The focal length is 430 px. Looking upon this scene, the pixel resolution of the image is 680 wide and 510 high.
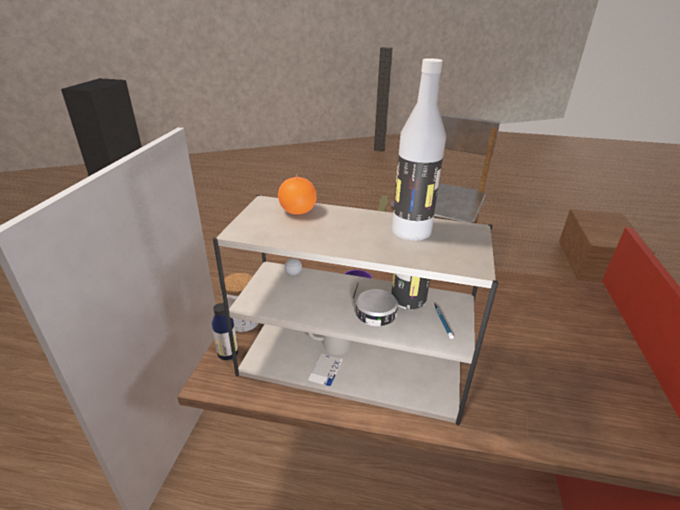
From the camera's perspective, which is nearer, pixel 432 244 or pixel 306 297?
pixel 432 244

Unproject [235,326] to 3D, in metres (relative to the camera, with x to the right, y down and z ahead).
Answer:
(-0.264, 0.182, 1.079)

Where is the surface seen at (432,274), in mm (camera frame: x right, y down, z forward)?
(153, 33, 705)

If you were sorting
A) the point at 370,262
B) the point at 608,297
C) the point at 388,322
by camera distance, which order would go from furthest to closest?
the point at 608,297 → the point at 388,322 → the point at 370,262

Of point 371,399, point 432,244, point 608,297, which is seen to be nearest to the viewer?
point 432,244

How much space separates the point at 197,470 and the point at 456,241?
1.263 metres

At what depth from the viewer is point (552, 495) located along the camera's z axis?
4.692 feet

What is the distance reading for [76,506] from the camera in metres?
1.375

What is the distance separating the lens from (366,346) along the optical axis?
1.040m

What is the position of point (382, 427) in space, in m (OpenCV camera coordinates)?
(0.086, 0.351, 0.868)

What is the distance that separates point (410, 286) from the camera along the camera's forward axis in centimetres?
85.0

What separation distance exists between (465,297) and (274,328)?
18.80 inches

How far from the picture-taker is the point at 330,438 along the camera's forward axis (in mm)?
1597

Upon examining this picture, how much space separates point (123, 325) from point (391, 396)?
731mm

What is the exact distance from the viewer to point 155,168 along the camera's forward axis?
3.906ft

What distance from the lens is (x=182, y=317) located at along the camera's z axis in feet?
4.722

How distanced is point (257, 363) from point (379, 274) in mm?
500

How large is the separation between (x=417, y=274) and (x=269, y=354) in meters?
0.469

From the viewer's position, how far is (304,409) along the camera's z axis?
0.900 m

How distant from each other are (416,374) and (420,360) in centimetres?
4.4

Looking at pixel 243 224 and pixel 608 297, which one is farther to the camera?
pixel 608 297

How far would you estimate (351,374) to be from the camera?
3.165 feet
